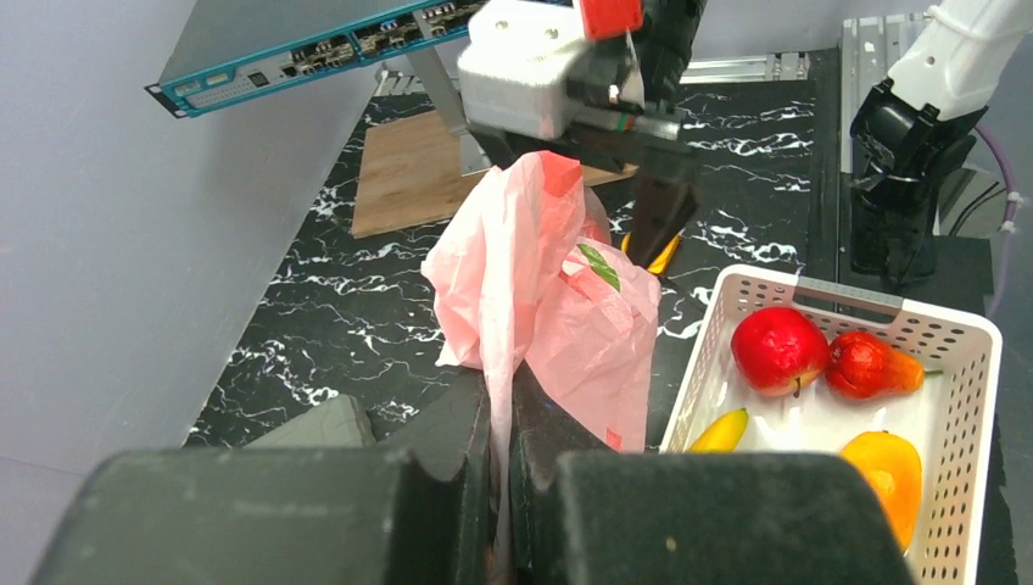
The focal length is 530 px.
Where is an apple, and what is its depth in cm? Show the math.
Position in the image: (780, 346)
Opposite edges: (754, 312), (803, 386)
Size in pixels = √((803 - 754)² + (386 - 312)²) = 89 px
Physical size ≈ 7.6 cm
Distance from the camera = focal length · physical size / size in pixels = 530 · 7.6 / 89 = 45.3 cm
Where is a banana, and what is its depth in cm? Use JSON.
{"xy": [719, 439], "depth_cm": 47.0}
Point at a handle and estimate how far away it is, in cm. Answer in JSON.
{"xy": [883, 304], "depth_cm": 43.3}
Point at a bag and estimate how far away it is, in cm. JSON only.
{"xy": [507, 230], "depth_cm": 10.5}
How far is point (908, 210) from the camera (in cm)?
52.8
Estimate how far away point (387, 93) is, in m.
0.963
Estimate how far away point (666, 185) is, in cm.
24.3
